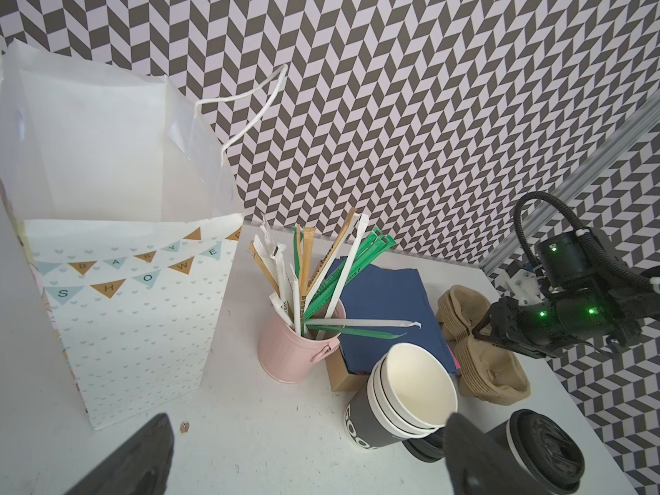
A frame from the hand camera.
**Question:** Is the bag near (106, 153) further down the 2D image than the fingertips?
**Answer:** no

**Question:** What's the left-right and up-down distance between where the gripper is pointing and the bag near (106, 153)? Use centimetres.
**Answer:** 20.5cm to the left, 5.1cm up

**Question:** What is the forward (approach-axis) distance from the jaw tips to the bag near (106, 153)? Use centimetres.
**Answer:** roughly 25.8cm

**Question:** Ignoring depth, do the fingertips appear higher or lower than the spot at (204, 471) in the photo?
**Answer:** higher

